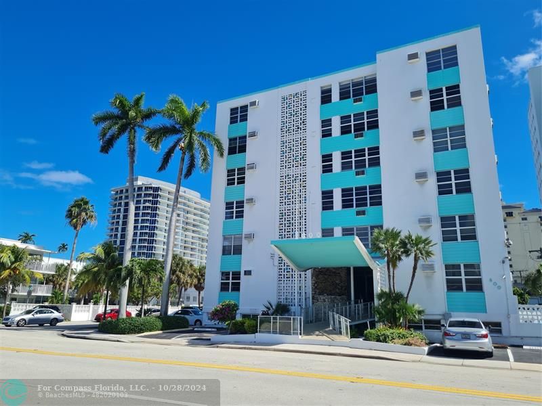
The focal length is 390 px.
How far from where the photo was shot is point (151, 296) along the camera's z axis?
2670 inches

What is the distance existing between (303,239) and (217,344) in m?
6.98

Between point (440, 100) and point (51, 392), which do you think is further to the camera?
point (440, 100)

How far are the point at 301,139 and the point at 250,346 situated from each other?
57.9ft

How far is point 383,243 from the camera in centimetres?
2131

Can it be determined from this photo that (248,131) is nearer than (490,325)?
No

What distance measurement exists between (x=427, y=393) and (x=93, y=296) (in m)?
53.8

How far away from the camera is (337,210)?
28266mm

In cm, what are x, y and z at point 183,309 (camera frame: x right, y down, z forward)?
(-768, 942, 3422)

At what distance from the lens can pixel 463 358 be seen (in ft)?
49.6

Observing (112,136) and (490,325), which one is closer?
(490,325)

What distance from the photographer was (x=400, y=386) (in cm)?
884

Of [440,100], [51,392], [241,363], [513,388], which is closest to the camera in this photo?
[51,392]

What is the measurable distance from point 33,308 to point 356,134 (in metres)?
32.6

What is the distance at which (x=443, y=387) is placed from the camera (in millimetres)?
8883

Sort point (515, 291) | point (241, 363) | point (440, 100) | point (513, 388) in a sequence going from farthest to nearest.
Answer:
point (515, 291) > point (440, 100) > point (241, 363) > point (513, 388)

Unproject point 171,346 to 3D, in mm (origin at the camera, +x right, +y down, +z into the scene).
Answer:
(-4896, 7021, 19000)

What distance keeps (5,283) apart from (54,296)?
1660 centimetres

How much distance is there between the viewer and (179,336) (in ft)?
75.4

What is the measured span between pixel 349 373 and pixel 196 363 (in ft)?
15.8

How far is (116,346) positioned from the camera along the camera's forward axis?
17.7 m

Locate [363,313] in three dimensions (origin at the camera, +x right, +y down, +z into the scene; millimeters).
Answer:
(6014, 7204, 25219)

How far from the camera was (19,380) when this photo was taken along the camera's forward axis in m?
8.88
